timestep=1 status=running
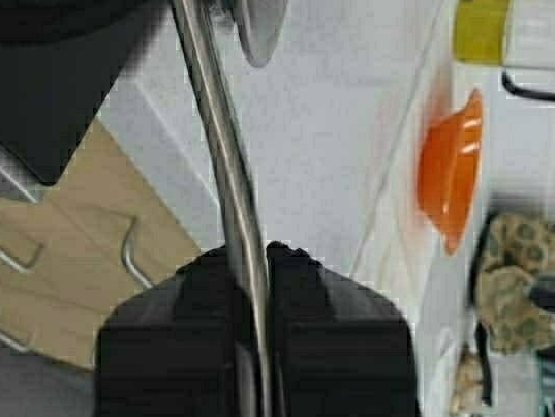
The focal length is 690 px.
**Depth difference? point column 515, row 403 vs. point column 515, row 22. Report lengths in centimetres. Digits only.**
60

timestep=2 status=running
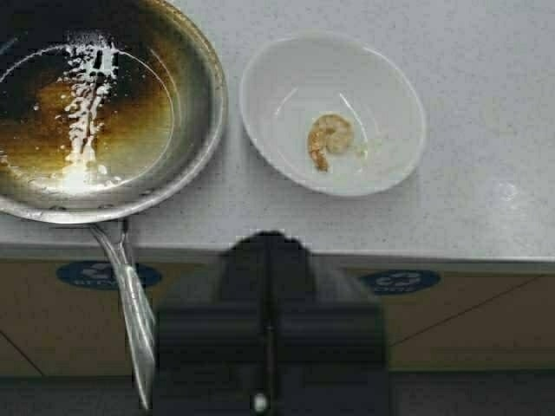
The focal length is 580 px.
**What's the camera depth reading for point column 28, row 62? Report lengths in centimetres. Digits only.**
45

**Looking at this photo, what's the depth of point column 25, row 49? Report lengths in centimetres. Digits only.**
45

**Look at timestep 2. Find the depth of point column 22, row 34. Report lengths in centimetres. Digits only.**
45

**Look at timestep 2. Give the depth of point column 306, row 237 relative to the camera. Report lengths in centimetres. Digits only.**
46

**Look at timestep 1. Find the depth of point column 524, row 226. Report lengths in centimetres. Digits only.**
141

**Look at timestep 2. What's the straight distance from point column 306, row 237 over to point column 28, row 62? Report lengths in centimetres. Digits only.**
26

